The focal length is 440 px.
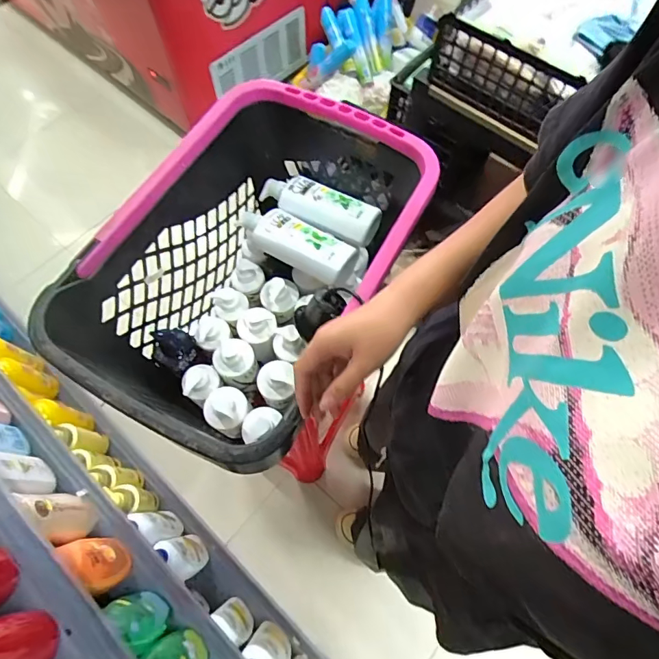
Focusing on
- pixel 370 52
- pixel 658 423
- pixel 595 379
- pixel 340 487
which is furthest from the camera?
pixel 370 52

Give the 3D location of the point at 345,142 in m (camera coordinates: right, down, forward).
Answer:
(0.027, -0.318, 0.744)

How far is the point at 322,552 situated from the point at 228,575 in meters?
0.297

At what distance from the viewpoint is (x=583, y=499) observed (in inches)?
8.18

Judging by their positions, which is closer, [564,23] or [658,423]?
[658,423]

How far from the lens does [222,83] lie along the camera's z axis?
5.367ft

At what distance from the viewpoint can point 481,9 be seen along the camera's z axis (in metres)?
0.718

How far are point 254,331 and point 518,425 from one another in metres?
0.599

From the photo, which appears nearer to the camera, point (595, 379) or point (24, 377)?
point (595, 379)

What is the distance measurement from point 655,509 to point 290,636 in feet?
3.609

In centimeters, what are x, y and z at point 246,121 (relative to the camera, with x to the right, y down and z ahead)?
(-14.0, -35.2, 74.3)

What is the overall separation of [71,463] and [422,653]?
100.3 cm

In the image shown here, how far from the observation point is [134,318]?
2.336ft

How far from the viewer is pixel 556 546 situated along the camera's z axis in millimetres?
219

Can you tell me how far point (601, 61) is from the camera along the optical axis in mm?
696

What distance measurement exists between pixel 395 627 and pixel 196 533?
0.594 meters

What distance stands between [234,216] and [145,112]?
1.267 metres

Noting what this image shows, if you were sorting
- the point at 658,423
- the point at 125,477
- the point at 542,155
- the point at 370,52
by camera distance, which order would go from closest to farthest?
the point at 658,423 → the point at 542,155 → the point at 125,477 → the point at 370,52

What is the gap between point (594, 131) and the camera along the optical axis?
25.5 centimetres

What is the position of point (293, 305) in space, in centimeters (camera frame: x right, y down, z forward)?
(-6.9, -4.5, 83.8)

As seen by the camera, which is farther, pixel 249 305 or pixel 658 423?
pixel 249 305

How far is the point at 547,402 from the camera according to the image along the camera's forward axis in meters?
0.236

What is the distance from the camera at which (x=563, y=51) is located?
0.705m
